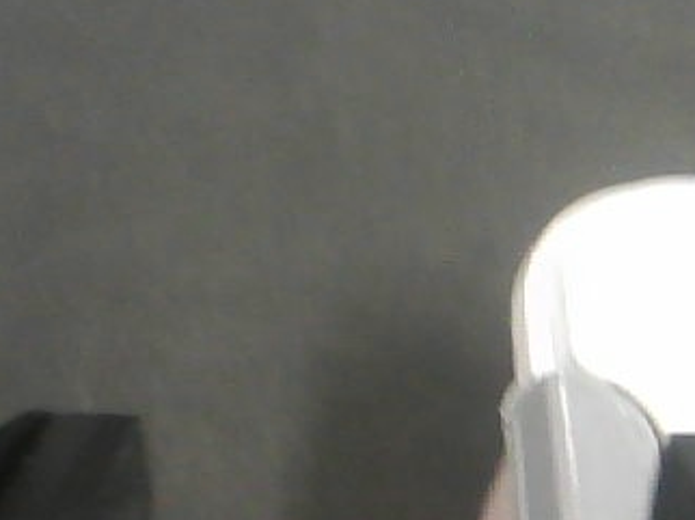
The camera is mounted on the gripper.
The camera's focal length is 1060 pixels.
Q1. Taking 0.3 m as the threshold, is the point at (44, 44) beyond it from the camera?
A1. yes

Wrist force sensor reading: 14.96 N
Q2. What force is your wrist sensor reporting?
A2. 14.96 N

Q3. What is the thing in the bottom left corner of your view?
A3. It is a dark, blurry shape that looks like one of your gripper's fingers.

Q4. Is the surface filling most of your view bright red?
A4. No, it's dark grey.

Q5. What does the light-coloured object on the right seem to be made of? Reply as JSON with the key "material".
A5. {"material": "plastic"}

